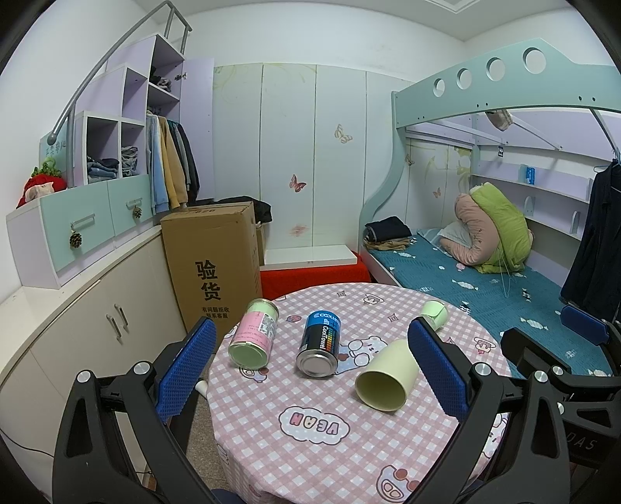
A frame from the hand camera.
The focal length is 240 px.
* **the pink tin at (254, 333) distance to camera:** 1.2 ft
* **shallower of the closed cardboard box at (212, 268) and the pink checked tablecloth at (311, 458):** the pink checked tablecloth
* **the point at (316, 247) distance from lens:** 6.1 ft
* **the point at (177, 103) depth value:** 4.2 ft
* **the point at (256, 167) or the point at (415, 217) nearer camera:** the point at (256, 167)
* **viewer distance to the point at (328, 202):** 5.9 ft
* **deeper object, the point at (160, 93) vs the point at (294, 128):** the point at (294, 128)
